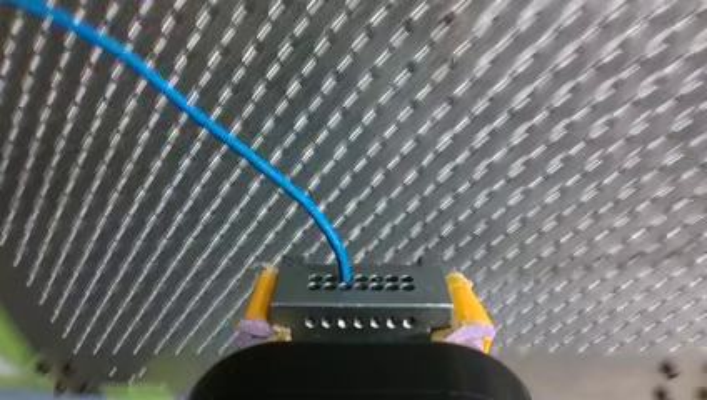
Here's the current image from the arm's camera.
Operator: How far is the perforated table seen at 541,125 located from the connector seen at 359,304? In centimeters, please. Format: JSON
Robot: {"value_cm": 18}
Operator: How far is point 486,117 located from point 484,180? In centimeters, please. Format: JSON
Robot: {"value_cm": 4}
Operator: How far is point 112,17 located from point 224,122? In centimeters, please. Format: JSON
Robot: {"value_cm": 8}
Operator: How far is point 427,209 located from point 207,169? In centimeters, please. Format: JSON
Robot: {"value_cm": 14}
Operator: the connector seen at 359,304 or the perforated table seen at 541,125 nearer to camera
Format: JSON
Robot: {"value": "connector"}
